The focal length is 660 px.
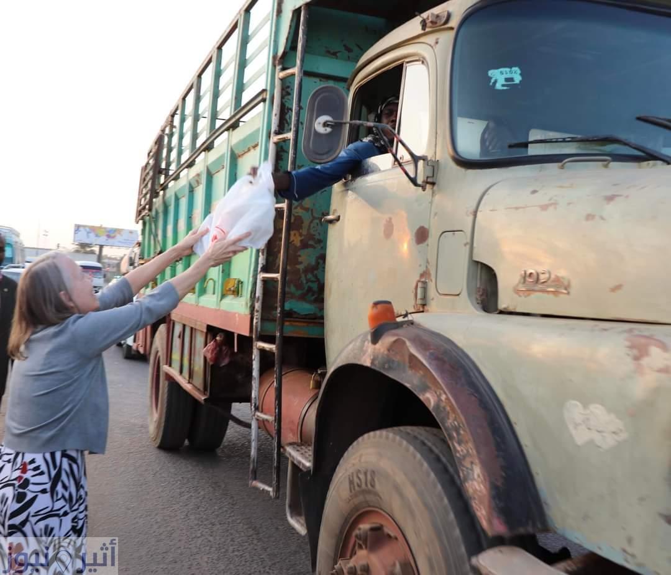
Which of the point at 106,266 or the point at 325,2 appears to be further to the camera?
the point at 106,266

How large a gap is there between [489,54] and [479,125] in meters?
0.27

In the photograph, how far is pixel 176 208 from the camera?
659 centimetres

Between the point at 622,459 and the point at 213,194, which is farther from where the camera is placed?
the point at 213,194

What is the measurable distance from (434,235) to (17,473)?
5.67ft

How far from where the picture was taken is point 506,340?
1801mm

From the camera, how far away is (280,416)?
336cm

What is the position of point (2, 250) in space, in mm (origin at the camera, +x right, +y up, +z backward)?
(-2373, 264, -4672)

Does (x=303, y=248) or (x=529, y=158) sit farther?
(x=303, y=248)

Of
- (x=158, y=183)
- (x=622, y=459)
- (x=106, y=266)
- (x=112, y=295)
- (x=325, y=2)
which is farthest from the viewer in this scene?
(x=106, y=266)

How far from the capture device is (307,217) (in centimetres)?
364

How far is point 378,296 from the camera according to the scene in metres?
2.79

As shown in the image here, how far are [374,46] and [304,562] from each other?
2.89 meters

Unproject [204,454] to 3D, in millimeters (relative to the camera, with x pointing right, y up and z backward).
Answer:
(-1233, -1573, -6176)

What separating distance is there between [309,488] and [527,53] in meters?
1.95

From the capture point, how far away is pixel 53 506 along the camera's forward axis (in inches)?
92.0

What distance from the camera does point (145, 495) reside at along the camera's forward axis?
4910 mm

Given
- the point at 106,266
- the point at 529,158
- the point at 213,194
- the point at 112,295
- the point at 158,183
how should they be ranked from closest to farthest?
the point at 529,158 → the point at 112,295 → the point at 213,194 → the point at 158,183 → the point at 106,266

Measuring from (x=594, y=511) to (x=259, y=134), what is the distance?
9.61 feet

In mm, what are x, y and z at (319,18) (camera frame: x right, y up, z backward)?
(-92, 1512, -3678)

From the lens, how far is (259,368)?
3754 millimetres

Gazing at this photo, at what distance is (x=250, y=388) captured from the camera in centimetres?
461

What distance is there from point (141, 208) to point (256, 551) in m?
6.35
